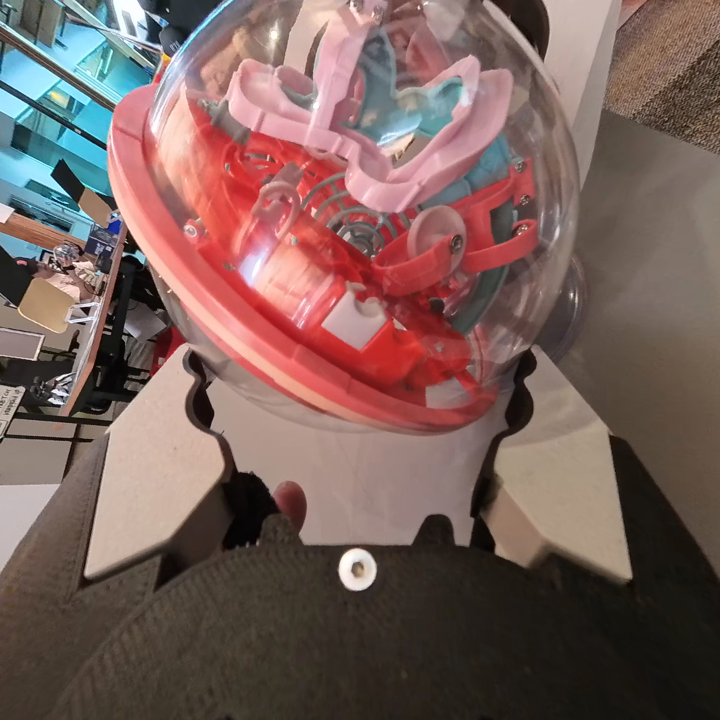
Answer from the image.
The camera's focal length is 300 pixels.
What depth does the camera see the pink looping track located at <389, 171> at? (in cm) ~6.8 centimetres
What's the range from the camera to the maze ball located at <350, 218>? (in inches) ~2.6 inches
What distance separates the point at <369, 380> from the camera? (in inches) ~2.8 inches
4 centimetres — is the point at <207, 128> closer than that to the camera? no
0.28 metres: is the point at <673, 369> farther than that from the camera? no
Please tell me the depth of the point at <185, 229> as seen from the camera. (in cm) ~6.6 centimetres
